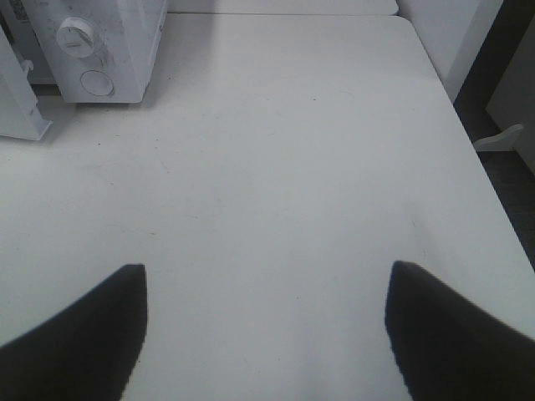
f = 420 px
The gripper needs to line up with the microwave located at 100,42; what side-to-side move does that take?
A: right by 0.17 metres
B: left by 0.17 metres
B
Along the line the hand is pointing, how far ahead of the fingertips does the microwave located at 100,42 lie?
A: 0.55 metres
B: 0.37 metres
C: 1.23 metres
D: 0.82 metres
B
